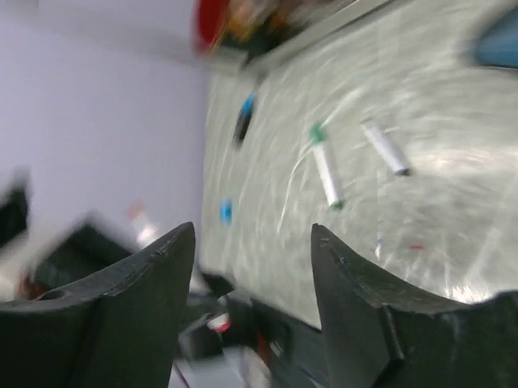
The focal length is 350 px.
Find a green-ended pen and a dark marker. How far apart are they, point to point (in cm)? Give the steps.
Green-ended pen: at (326, 166), depth ~ 46.3 cm
Dark marker: at (243, 122), depth ~ 64.9 cm
Difference in the image plane ~ 15.2 cm
Depth difference = 64.9 - 46.3 = 18.6 cm
Straight-line distance = sqrt(difference in the image plane**2 + depth difference**2) = sqrt(15.2**2 + 18.6**2) = 24.0 cm
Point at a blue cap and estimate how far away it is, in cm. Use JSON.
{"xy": [225, 212], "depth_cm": 70.0}
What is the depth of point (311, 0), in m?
0.45
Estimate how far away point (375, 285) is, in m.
0.09
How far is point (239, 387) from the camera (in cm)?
63.3
